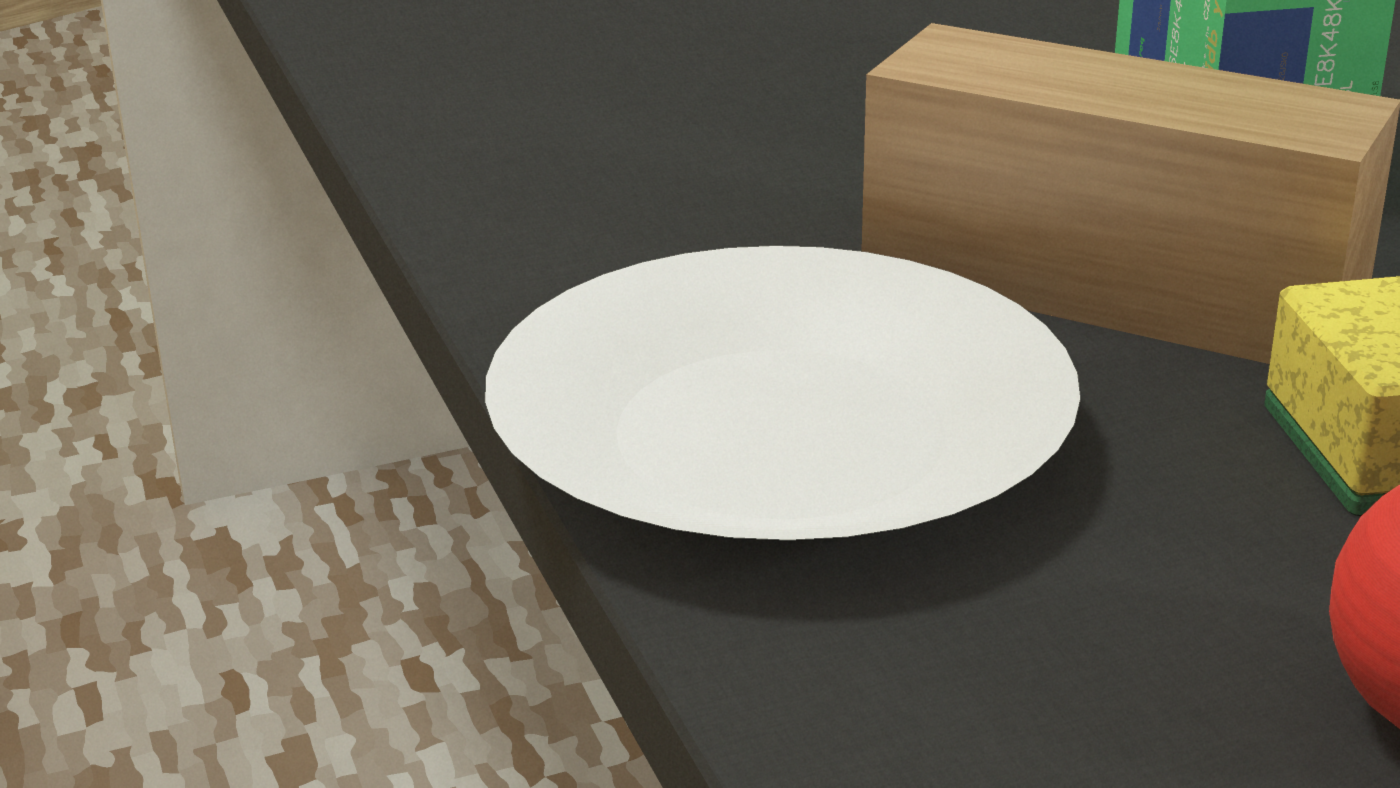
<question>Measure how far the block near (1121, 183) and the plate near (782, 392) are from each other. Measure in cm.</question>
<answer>~12.4cm</answer>
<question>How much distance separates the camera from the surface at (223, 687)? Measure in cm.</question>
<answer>~161.1cm</answer>
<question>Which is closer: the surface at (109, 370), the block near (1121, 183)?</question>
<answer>the block near (1121, 183)</answer>
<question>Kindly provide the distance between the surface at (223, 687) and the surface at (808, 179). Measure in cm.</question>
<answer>~98.7cm</answer>
